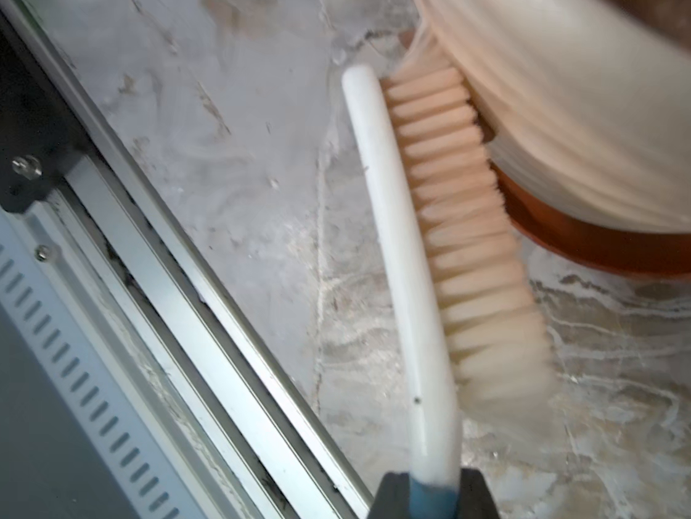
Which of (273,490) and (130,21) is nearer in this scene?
(273,490)

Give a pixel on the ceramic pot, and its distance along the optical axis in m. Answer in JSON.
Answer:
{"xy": [587, 100], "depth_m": 0.056}

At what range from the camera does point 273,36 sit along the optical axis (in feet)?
0.838

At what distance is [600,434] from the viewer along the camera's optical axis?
0.193 m

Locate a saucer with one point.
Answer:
(620, 255)

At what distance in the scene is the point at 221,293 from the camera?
10.78 inches

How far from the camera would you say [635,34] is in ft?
0.148

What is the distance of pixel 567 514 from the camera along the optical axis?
0.655ft

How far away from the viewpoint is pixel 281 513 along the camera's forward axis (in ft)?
0.862

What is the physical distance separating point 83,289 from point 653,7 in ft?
1.080

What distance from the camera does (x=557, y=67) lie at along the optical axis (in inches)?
2.17

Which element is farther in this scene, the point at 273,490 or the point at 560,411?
the point at 273,490

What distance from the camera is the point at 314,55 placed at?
9.70 inches

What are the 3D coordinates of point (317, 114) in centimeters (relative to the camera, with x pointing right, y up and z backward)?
(-1.3, 7.8, -24.6)

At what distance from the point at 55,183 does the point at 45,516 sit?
0.203 metres

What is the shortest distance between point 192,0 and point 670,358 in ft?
1.083

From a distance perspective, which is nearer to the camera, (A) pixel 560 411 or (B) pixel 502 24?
(B) pixel 502 24

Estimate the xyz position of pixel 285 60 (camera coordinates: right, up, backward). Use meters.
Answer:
(-0.032, 0.108, -0.253)

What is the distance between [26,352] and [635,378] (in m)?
0.375
